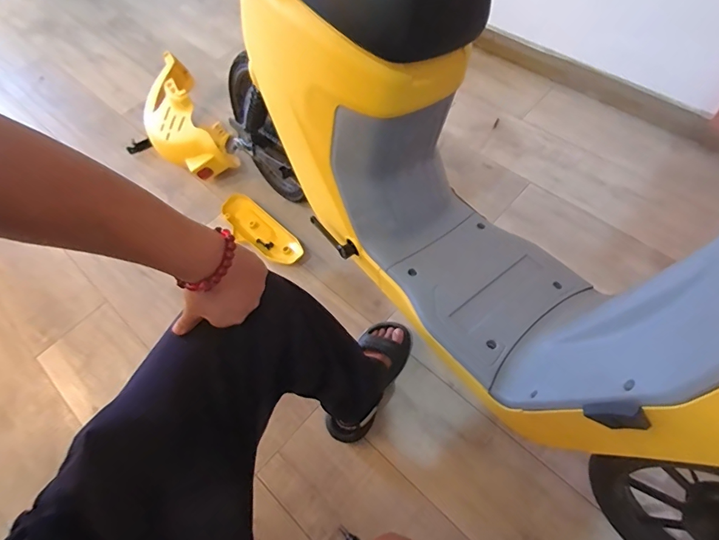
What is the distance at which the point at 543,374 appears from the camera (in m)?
0.561

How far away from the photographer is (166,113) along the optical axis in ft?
4.025

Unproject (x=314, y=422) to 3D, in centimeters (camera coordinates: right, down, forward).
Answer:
(-9.2, 32.8, 92.0)

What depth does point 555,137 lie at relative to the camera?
1.228 metres

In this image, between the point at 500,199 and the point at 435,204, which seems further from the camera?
the point at 500,199

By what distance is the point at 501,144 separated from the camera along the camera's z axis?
4.093ft

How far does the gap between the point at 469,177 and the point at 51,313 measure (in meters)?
1.153

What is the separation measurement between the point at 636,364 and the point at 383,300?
63.9 cm

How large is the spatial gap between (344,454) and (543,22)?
132.1 centimetres

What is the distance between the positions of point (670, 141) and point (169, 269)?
1359 millimetres

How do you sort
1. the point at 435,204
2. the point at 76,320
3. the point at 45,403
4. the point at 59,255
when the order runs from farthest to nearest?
the point at 59,255 > the point at 76,320 > the point at 45,403 > the point at 435,204

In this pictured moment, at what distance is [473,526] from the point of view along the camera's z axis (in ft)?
2.542

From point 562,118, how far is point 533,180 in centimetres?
27.8

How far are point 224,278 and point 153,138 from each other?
980 mm

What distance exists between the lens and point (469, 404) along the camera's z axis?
35.11 inches

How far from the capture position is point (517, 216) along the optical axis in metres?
1.117

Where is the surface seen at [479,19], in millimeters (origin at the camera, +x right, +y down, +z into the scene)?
(165, -340, 565)

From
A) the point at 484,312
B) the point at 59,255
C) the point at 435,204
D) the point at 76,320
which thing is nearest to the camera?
the point at 484,312

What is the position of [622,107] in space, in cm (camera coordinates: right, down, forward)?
(80.7, -49.4, 123.6)

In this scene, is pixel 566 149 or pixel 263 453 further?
pixel 566 149

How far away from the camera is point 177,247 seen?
409 millimetres

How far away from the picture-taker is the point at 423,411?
90.6 centimetres
